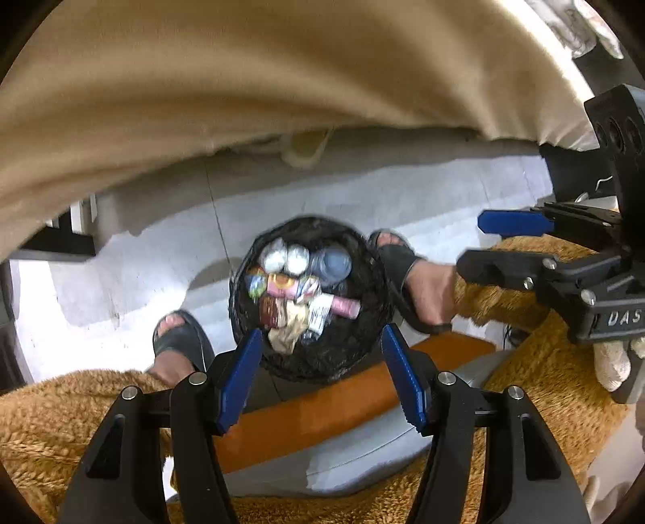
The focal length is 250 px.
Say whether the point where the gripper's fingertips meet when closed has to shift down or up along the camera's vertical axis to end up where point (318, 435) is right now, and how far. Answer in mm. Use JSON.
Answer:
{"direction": "down", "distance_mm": 150}

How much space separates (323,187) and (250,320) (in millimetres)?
309

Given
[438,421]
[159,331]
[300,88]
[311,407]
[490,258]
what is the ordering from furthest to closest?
[159,331], [311,407], [300,88], [490,258], [438,421]

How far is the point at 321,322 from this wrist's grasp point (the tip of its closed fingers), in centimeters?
34.7

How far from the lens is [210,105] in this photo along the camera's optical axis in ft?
0.387

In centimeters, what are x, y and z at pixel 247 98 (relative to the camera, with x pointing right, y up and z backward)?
(-4.9, 10.8, -12.5)

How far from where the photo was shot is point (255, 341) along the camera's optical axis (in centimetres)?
10.8

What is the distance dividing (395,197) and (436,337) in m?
0.342

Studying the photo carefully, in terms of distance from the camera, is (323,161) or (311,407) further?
(323,161)

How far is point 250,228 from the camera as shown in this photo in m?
0.472

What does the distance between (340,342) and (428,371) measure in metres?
0.379

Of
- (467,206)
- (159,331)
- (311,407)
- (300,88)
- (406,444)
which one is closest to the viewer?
(300,88)

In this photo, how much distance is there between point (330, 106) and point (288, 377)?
0.332 metres

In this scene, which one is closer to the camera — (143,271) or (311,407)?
(311,407)

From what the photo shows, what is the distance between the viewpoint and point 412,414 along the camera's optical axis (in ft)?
0.231

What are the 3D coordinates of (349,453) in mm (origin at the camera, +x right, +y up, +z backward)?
(24, -175, -190)

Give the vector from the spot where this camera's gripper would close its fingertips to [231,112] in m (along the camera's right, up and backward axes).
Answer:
(-0.063, 0.141, -0.005)

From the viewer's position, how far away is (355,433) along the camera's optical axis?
0.704 ft

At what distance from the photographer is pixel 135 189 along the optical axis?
39.2 cm

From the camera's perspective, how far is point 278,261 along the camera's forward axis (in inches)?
16.97

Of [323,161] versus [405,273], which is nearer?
[405,273]

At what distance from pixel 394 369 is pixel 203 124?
187 mm

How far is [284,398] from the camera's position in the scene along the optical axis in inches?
19.35

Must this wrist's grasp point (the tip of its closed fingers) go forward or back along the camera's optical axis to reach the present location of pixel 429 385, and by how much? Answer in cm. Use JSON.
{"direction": "back", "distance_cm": 5.6}

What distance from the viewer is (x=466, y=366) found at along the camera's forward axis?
260 millimetres

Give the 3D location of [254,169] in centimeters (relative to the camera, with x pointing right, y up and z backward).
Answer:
(-14.3, 20.4, -46.9)

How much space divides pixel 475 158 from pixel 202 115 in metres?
0.844
